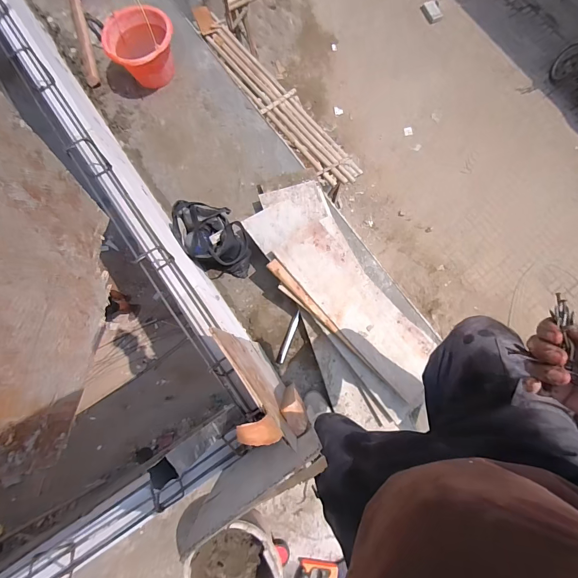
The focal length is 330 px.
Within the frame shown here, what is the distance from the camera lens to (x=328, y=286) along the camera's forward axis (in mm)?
1157

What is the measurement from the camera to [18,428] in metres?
0.263

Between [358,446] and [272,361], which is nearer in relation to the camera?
[358,446]

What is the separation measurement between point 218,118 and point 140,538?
162.7cm

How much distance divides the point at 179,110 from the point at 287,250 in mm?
865

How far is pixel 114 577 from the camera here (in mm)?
1070

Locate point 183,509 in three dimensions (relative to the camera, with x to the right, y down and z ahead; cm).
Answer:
(-36.7, 77.2, 114.1)

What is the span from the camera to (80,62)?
4.890 ft

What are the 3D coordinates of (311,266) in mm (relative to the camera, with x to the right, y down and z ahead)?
(81, -80, 1160)

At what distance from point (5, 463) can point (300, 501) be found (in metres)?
1.096

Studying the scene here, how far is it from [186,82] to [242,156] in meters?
0.436

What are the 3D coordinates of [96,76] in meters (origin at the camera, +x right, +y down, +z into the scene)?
(-0.840, -0.928, 1.435)

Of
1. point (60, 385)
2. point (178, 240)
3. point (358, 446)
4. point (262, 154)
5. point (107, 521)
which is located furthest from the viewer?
point (262, 154)

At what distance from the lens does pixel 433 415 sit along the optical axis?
632 mm

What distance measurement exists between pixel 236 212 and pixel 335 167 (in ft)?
5.437

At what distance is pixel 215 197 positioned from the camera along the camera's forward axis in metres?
1.374

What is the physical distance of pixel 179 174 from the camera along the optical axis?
139.0 cm

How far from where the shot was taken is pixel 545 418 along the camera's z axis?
0.455 meters

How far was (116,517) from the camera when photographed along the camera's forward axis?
748 mm

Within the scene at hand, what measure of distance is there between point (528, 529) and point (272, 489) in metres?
0.338

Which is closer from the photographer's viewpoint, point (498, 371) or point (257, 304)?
point (498, 371)

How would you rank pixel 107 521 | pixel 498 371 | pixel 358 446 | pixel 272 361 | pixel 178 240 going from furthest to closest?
pixel 272 361 → pixel 178 240 → pixel 107 521 → pixel 358 446 → pixel 498 371

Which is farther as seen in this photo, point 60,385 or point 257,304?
point 257,304
